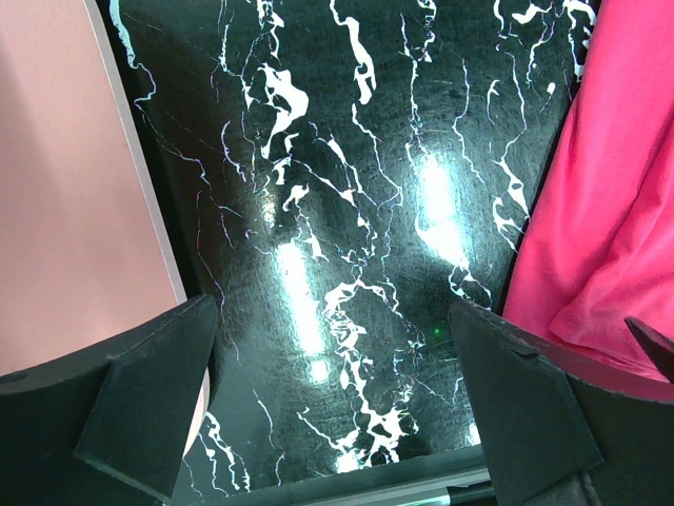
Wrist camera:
Prompt: How far does the camera sit from point column 24, row 150?
Response: Approx. 24.2 cm.

Prompt: How far does the camera sit from the red t-shirt at column 611, row 190?
Response: Approx. 27.6 cm.

Prompt: How far does the camera sit from point column 614, row 255?
Response: Approx. 27.7 cm.

Prompt: How far does the camera sit from point column 371, row 424?
Response: Approx. 32.4 cm.

Prompt: How far does the camera sit from point column 377, row 449?
Response: Approx. 32.9 cm.

Prompt: How far does the camera sit from point column 31, row 235?
Response: Approx. 25.4 cm.

Prompt: Note to self: check how much farther point column 260, row 154 is from the camera than point column 539, row 369.
Response: Approx. 18.7 cm.

